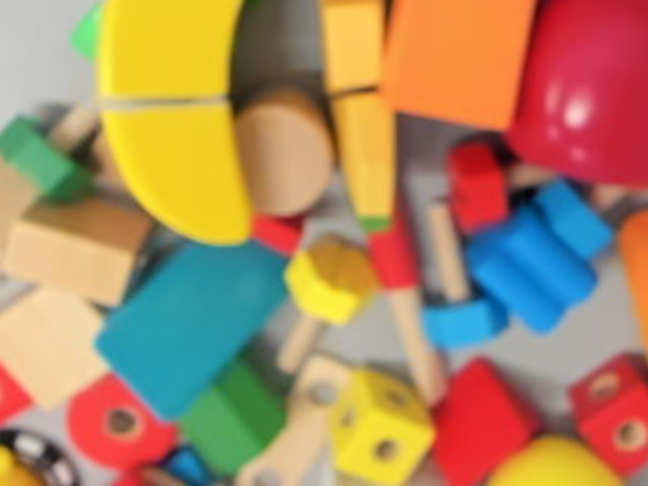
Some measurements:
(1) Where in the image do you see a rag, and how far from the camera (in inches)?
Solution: no rag in this image
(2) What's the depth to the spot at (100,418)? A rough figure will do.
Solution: 18 in
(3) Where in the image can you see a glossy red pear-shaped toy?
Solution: (618,82)
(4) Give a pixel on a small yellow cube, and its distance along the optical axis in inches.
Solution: (383,428), 17 in
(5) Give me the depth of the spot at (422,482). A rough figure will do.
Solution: 18 in
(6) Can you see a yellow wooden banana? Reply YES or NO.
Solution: YES
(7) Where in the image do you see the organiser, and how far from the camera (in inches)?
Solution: no organiser in view
